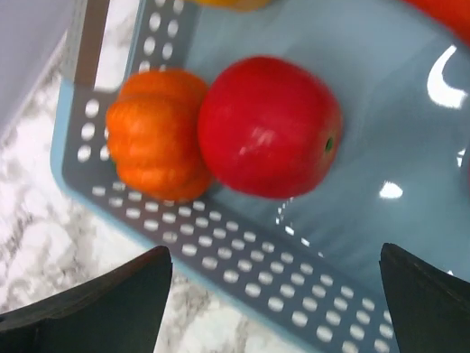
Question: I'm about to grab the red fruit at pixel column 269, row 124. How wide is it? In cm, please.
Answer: Roughly 8 cm.

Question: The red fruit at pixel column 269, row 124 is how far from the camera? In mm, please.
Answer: Approximately 167 mm.

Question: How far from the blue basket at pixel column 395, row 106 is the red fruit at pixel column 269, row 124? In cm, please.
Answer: approx 9 cm

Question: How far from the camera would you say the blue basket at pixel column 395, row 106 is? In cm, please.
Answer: It's roughly 21 cm from the lens.

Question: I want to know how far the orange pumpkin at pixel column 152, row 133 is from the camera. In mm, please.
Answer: 193 mm from the camera.

